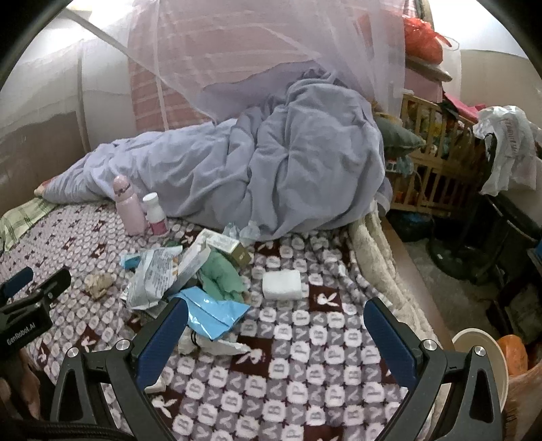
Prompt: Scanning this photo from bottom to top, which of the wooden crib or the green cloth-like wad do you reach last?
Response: the wooden crib

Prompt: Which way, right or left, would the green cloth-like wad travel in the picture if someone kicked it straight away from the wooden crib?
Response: left

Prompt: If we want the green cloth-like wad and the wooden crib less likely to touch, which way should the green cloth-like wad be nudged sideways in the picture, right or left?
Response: left

